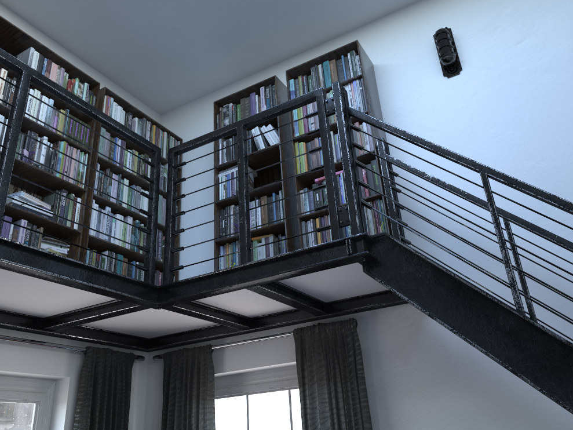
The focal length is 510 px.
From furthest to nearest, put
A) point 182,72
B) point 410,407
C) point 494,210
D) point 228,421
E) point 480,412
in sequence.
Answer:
point 182,72 → point 228,421 → point 410,407 → point 480,412 → point 494,210

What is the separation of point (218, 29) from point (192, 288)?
2084mm

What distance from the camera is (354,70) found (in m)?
3.35

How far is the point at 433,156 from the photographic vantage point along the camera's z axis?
316cm

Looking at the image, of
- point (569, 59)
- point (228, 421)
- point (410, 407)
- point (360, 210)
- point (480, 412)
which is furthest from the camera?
point (228, 421)

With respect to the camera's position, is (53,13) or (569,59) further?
(53,13)

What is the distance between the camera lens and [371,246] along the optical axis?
224cm

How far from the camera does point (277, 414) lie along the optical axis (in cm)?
328

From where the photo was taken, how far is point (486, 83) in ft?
10.3

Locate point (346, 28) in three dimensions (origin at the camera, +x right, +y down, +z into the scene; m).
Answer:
(0.45, -1.40, 3.80)

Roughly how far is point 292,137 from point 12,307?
1.92 m

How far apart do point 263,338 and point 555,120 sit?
6.99 feet

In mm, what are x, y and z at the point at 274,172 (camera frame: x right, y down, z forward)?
(-85, -311, 3734)

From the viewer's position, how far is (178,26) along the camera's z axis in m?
3.68

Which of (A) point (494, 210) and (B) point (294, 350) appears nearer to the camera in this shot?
(A) point (494, 210)

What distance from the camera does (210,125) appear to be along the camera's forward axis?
4.26 metres

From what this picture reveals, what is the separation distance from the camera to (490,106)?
3.08 m

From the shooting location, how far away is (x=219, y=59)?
13.2ft

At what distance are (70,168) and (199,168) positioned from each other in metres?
1.15

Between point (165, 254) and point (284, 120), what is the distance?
1375 millimetres

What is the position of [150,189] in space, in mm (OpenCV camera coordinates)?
(-756, -141, 2855)

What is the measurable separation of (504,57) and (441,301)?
6.17 feet
